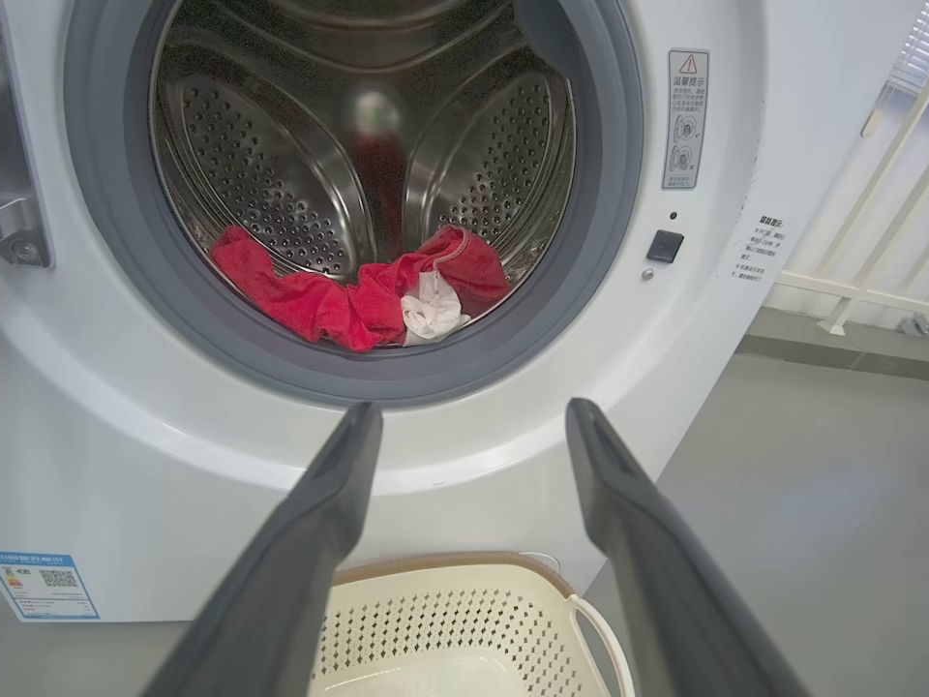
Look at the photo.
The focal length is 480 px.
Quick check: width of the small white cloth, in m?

Close to 0.050 meters.

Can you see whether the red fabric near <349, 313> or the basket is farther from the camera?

Looks like the basket.

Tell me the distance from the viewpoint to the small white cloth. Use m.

The small white cloth sits about 0.397 meters away.

